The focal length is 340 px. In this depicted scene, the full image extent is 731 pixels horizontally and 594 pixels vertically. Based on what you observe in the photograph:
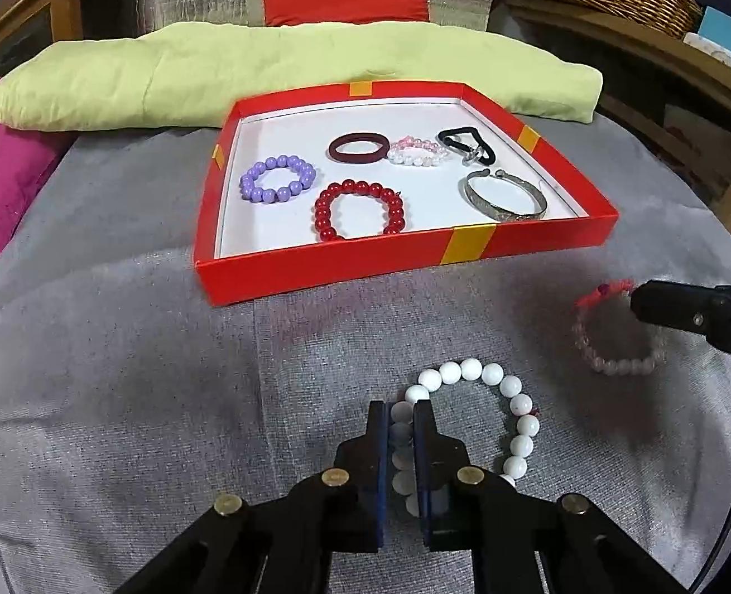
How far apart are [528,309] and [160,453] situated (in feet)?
0.62

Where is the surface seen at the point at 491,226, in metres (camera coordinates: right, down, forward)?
(0.064, -0.037, 0.166)

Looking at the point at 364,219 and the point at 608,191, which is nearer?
the point at 364,219

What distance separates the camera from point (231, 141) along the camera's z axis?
271mm

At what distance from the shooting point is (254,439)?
123mm

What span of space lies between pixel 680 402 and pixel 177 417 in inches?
10.32

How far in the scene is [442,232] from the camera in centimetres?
16.2

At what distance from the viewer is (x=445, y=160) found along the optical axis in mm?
257

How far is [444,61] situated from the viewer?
1.190ft

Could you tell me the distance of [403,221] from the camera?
0.19 metres

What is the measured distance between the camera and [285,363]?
0.14 metres

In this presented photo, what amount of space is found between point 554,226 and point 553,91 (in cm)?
35.1

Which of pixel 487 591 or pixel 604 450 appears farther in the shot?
pixel 604 450

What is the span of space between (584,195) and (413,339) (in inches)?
7.32

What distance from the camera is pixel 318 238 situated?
0.19 meters

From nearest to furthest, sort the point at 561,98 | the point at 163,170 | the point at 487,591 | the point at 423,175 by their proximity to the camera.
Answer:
the point at 487,591 < the point at 423,175 < the point at 163,170 < the point at 561,98

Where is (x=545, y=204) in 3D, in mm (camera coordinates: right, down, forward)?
(128, -69, 216)
